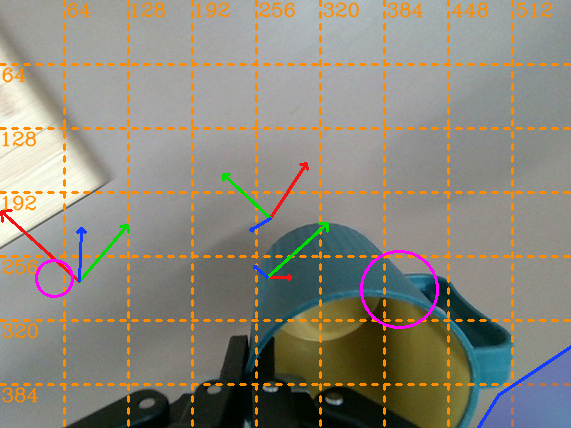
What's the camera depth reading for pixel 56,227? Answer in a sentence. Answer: The depth is 14.1 inches.
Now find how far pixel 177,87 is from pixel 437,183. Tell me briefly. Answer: Around 9.8 inches, point to point.
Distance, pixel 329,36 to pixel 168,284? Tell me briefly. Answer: Around 10.9 inches, point to point.
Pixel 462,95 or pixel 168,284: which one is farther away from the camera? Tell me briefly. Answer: Pixel 168,284, by depth.
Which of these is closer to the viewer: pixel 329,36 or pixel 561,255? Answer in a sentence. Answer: Pixel 329,36 is in front.
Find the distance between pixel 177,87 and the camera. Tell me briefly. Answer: Around 12.7 inches.
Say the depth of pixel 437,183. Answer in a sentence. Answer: The camera is 14.0 inches from pixel 437,183.
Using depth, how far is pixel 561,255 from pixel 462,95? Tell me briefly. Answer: Around 7.8 inches, point to point.
